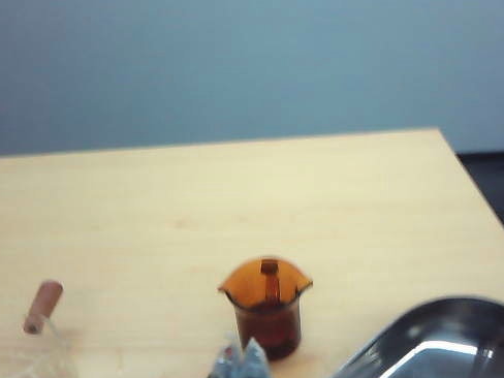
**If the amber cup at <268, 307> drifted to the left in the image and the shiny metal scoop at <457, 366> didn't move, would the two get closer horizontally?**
no

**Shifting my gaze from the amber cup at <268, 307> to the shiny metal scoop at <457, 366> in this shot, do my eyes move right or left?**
right

